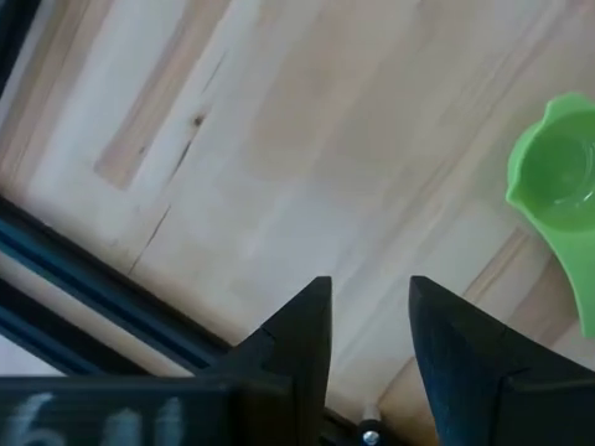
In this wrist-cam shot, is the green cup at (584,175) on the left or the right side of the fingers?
Right.
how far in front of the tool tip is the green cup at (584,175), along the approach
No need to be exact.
Approx. 0.12 meters.
